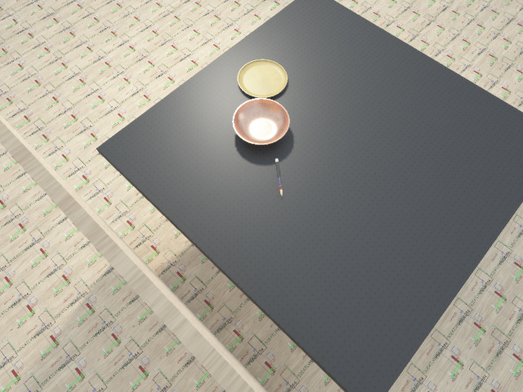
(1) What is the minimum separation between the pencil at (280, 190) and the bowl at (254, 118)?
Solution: 44 millimetres
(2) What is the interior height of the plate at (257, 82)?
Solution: 9 millimetres
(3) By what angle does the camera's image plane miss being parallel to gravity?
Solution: 64°
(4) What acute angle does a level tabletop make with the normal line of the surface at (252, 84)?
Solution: 90°
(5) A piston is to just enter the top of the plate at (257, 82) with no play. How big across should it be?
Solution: 155 millimetres
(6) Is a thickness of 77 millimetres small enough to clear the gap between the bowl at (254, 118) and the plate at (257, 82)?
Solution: no
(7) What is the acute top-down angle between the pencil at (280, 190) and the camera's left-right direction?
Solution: 84°
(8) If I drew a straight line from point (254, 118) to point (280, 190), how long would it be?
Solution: 258 millimetres
